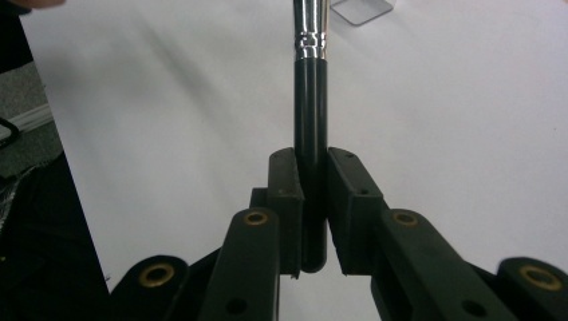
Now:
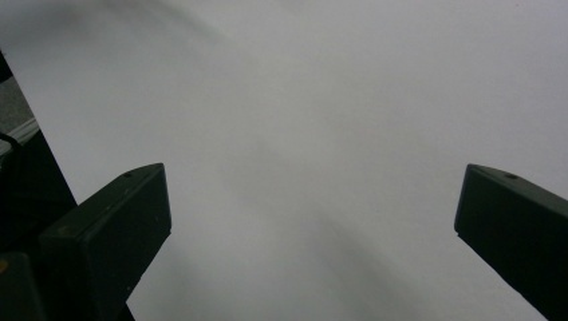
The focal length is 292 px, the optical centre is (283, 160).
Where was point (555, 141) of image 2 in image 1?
out of view
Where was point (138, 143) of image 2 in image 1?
[170, 213]
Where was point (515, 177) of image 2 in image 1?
on the gripper
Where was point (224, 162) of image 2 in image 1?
hidden
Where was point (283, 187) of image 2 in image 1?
[314, 290]
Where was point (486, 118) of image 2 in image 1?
[519, 247]
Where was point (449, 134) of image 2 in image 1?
[481, 258]
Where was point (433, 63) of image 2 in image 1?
[469, 176]
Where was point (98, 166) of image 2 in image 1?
[127, 231]
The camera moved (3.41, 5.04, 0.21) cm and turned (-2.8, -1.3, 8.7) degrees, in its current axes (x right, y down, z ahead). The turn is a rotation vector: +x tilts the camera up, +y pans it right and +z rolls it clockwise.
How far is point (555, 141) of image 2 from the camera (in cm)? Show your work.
Match in image 1: out of view, so can't triangulate
Depth: about 17.2 cm
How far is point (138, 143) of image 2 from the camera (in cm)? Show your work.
Match in image 1: (170, 213)
Lens distortion: small
Without the rotation = (170, 213) rotated by (2.8, 1.3, -8.7) degrees = (187, 214)
Shift in y = 214 - 143 = 71 px
Pixels from centre = 214 - 160 = 54 px
Depth = (focal length * move down - pixels from centre * move ahead) / shift = (292 * 5.04 - 54 * 0.21) / 71 = (1471.68 - 11.34) / 71 = 1460.34 / 71 = 20.6 cm
